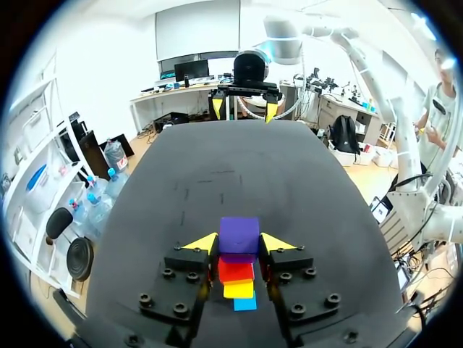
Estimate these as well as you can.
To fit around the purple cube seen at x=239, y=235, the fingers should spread 2.9 centimeters.
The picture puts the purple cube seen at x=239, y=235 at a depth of 10.5 centimeters.
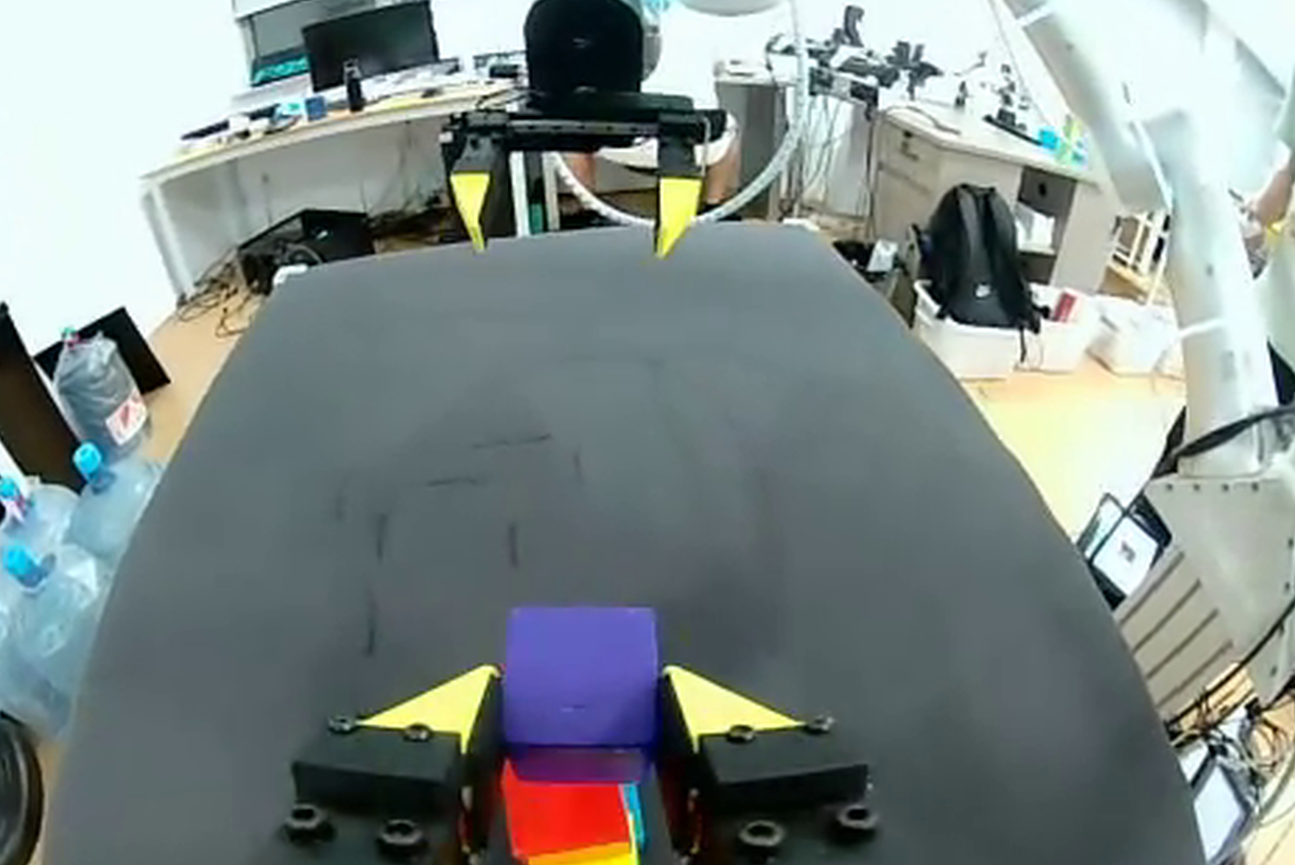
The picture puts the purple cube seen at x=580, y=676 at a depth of 10.3 centimeters.
